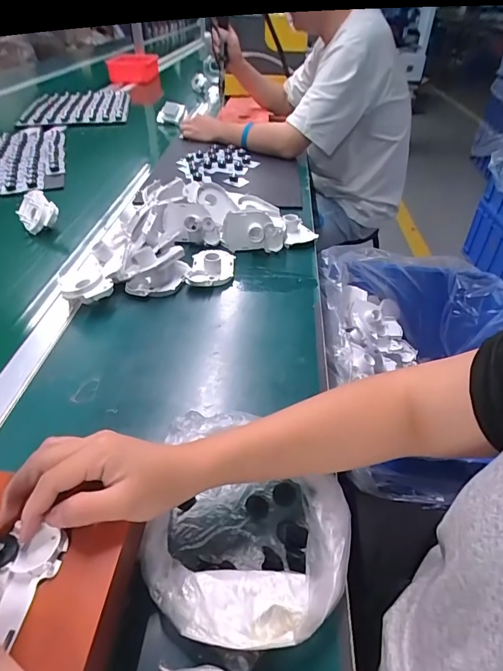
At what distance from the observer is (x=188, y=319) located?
1.861ft

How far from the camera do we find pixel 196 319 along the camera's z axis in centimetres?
56.6

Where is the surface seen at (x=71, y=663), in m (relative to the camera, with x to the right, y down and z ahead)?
(-0.101, 0.184, 0.228)

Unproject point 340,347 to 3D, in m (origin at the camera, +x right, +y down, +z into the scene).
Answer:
(0.155, 0.021, 0.706)

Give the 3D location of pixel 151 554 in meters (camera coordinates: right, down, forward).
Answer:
(-0.075, 0.163, 0.303)

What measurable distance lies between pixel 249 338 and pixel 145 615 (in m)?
0.31

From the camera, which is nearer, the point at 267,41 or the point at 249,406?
the point at 249,406

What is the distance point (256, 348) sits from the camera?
0.52 metres

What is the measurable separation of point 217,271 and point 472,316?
603 mm

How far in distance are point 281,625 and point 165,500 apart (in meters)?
0.11

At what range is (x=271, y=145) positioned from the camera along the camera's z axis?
1105 mm

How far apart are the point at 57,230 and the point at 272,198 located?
480mm

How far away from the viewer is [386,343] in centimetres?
88.8

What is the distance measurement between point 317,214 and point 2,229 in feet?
2.65

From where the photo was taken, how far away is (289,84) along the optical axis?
125.5 cm

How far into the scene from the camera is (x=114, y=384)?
46.7cm

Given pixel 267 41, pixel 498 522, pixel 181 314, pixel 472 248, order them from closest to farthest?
pixel 498 522 → pixel 181 314 → pixel 267 41 → pixel 472 248

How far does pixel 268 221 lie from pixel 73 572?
551 millimetres

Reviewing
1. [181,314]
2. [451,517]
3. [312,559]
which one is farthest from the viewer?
[181,314]

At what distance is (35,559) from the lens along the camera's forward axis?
0.26 metres

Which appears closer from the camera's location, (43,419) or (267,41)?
(43,419)

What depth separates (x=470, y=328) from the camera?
0.90m

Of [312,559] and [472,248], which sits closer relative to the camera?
[312,559]
